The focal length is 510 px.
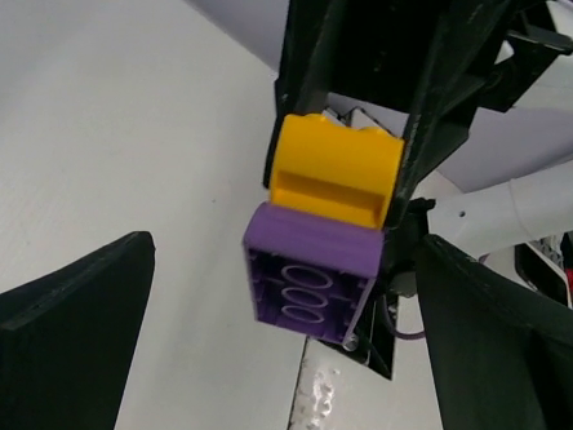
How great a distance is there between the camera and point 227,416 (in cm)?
46.4

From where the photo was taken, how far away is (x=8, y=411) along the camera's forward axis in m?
0.080

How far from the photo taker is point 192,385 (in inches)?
17.93

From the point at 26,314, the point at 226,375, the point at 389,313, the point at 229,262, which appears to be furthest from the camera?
the point at 389,313

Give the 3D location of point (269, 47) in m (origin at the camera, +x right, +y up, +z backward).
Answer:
(-0.025, 0.247, -0.731)

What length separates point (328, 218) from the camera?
0.417ft

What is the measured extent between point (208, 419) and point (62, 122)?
304 millimetres

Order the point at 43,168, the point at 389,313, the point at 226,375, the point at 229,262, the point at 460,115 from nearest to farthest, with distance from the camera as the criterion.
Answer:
the point at 460,115 < the point at 43,168 < the point at 226,375 < the point at 229,262 < the point at 389,313

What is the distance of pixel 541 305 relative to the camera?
0.091m

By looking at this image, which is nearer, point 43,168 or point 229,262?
point 43,168

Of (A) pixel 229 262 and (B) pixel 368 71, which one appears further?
(A) pixel 229 262

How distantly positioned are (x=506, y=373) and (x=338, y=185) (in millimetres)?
66

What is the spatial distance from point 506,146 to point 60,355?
0.800m

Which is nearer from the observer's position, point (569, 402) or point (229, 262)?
point (569, 402)

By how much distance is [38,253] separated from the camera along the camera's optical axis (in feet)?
1.373

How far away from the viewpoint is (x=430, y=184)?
2.705ft

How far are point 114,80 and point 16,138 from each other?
12.8cm

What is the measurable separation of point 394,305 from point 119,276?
0.572 meters

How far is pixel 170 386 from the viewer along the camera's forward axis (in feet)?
1.453

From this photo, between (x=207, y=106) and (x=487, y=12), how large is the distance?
47.9 cm

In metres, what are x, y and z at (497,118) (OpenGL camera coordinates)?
(0.318, 0.146, -0.742)

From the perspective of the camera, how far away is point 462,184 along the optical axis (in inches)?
34.19

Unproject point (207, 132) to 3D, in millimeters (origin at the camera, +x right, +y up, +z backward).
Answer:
(-91, 96, -582)
